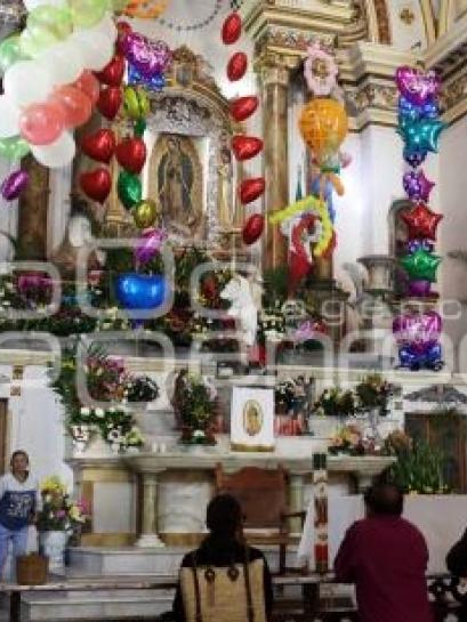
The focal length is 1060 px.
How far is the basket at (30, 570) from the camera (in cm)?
854.7
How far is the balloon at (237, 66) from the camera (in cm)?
1406.2
